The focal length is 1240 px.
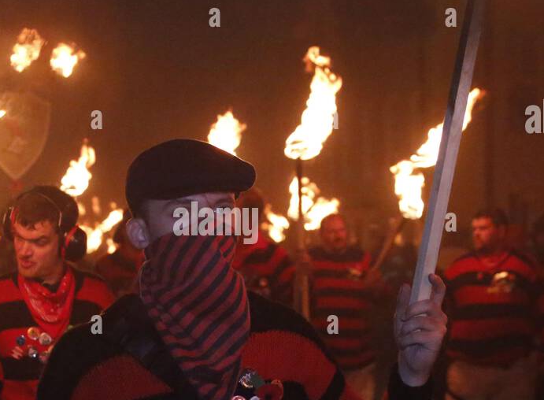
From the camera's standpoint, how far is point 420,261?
290 cm

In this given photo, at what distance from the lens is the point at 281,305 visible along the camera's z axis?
11.6ft

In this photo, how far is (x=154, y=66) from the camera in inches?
1232

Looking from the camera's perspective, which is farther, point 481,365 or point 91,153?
point 91,153

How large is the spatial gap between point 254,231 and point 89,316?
4295 mm

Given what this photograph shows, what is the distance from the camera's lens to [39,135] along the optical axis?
1656cm

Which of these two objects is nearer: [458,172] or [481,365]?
[481,365]

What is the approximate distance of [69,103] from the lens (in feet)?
101

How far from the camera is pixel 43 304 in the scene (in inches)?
222

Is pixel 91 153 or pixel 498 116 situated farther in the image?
pixel 498 116

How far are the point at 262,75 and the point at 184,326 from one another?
28.2 meters

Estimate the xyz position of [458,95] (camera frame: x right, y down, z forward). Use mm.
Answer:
(435, -243, 2934)

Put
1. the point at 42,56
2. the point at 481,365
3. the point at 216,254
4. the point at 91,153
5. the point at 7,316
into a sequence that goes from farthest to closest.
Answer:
the point at 42,56
the point at 91,153
the point at 481,365
the point at 7,316
the point at 216,254

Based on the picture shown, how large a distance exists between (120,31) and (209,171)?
28.6 m

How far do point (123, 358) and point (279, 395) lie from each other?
0.43 meters

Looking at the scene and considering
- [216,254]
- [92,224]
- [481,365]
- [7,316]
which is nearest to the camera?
[216,254]

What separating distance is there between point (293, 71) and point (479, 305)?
74.1 feet

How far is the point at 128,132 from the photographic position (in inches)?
1212

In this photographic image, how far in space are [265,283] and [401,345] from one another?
7945mm

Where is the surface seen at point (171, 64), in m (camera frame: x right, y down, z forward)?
(-2.54, -3.40, 31.40)

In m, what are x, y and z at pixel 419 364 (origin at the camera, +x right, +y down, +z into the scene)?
(0.36, 0.41, 3.07)

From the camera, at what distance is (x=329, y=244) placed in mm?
11146

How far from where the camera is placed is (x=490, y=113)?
81.5 feet
